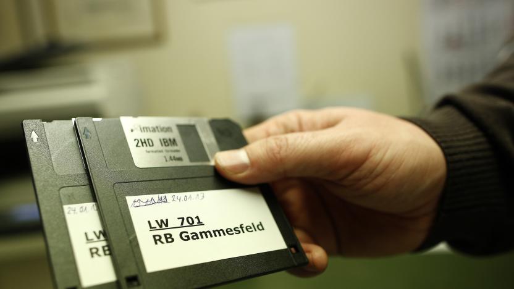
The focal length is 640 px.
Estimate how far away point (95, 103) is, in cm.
47.5
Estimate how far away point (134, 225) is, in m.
0.250
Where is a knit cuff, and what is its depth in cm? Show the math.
Position in the image: (466, 186)
Edge pixels: (451, 107), (479, 254)
Size in the image = sqrt((479 - 451)**2 + (254 - 107)**2) = 150 px
True size ~ 8.0 cm
Distance from the camera = focal length * true size / size in the image = 640 * 8.0 / 150 = 34.1 cm
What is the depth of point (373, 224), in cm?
36.2
